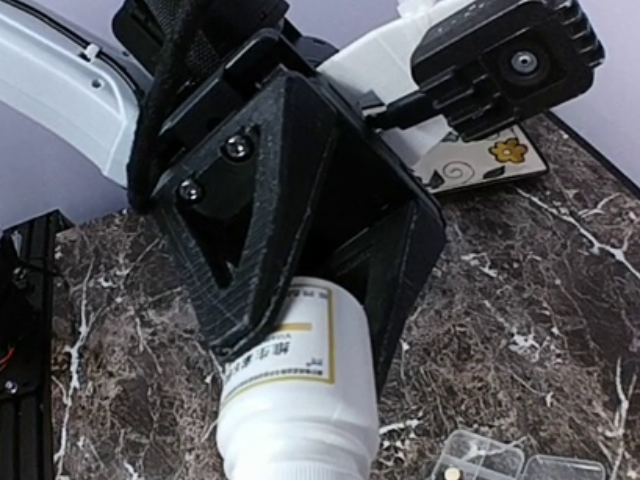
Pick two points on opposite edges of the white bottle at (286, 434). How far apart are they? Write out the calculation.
True size ~ 3.2 cm
Opposite edges: (218, 434), (377, 434)
Size in the image = 377 - 218 = 159 px
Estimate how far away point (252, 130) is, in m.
0.152
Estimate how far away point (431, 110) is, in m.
0.166
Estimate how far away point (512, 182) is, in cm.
61.0
